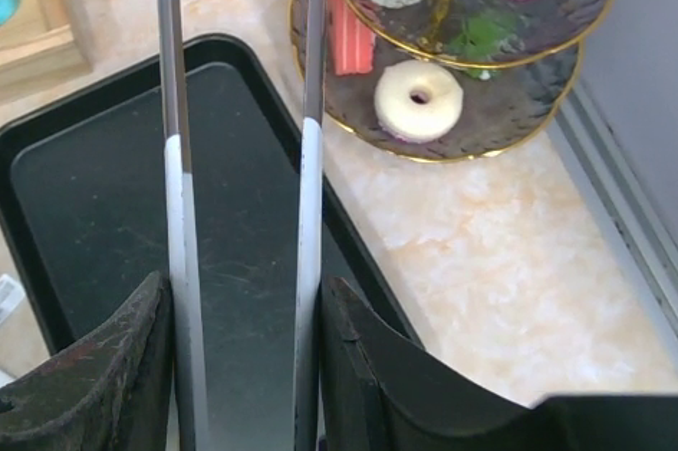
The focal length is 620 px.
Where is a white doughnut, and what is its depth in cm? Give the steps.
Location: (420, 95)
Edge pixels: (375, 101), (461, 101)
Size in pixels = 461 - 375 = 86 px
Actual size ≈ 6.7 cm
Depth = focal length · actual size / size in pixels = 620 · 6.7 / 86 = 48.3 cm
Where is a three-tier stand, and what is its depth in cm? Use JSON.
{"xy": [504, 39], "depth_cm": 40.5}
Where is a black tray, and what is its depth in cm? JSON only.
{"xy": [73, 160], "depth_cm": 51.7}
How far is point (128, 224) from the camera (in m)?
0.499
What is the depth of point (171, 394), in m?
0.123
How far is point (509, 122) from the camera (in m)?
0.487
